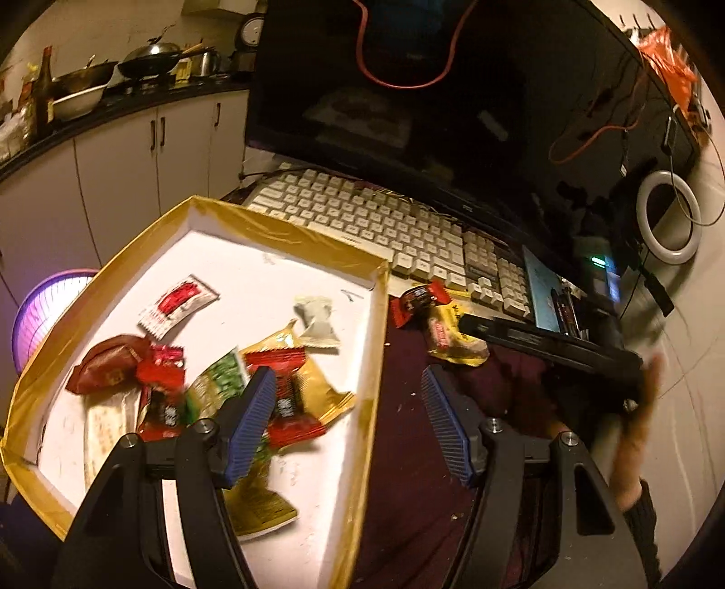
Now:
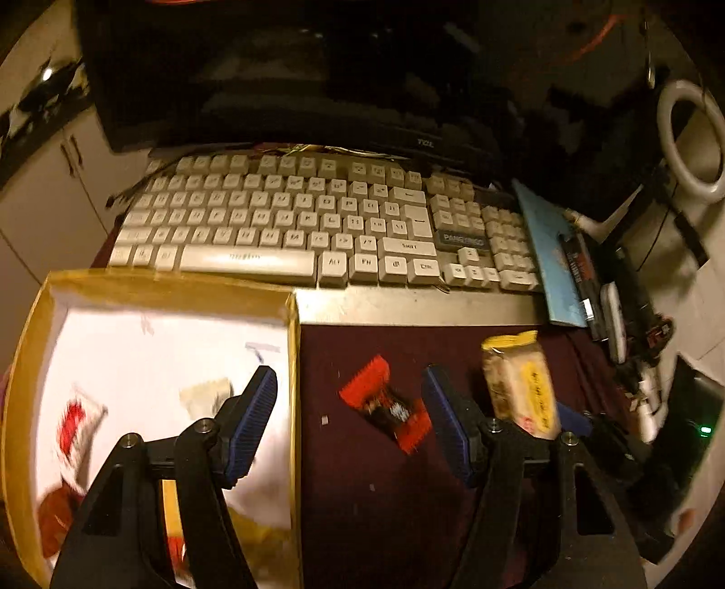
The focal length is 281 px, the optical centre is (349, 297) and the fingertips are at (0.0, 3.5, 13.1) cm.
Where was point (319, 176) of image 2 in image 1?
[399, 211]
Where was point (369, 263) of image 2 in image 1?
[425, 267]
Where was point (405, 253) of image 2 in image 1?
[446, 268]
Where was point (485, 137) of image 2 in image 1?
[507, 212]
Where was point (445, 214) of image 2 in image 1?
[473, 255]
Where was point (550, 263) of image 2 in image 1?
[541, 304]
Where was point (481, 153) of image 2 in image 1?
[503, 222]
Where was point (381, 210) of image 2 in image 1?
[434, 242]
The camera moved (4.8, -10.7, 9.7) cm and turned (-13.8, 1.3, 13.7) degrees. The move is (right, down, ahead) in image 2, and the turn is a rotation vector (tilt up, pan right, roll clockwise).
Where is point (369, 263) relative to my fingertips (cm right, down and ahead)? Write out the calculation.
Same point in image 1: (425, 267)
Lens distortion: small
Corrected for the turn = (425, 267) rotated by (13.8, -1.3, -13.7) degrees = (405, 178)
Parallax in y = 178 - 263 = -85 px
Pixels from centre = 178 - 297 = -119 px
Depth = (focal length · move down - pixels from centre · move ahead) / parallax = (281 · (-10.7) - (-119) · 9.7) / (-85) = (-3006.7 - (-1154.3)) / (-85) = -1852.4 / (-85) = 21.8 cm
Right of the camera = (x - centre x) · depth / focal length = (369 - 349) · 21.8 / 281 = 1.6 cm
Down from the camera = (y - centre y) · depth / focal length = (263 - 297) · 21.8 / 281 = -2.6 cm
From the fingertips = (right, down, depth) - fingertips = (1.6, -2.6, 21.8) - (0.0, 3.5, 13.1) = (1.6, -6.1, 8.7) cm
Between the fingers? no
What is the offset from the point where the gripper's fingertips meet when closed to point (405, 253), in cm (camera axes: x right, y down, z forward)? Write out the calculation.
Same point in image 1: (446, 268)
Lens distortion: small
Corrected for the turn = (446, 268) rotated by (13.8, -1.3, -13.7) degrees = (427, 174)
Parallax in y = 174 - 253 = -79 px
Pixels from centre = 174 - 297 = -123 px
Depth = (focal length · move down - pixels from centre · move ahead) / parallax = (281 · (-10.7) - (-123) · 9.7) / (-79) = (-3006.7 - (-1193.1)) / (-79) = -1813.6 / (-79) = 23.0 cm
Right of the camera ≈ 4.7 cm
Down from the camera ≈ -3.7 cm
From the fingertips = (right, down, depth) - fingertips = (4.7, -3.7, 23.0) - (0.0, 3.5, 13.1) = (4.7, -7.2, 9.9) cm
Between the fingers? no
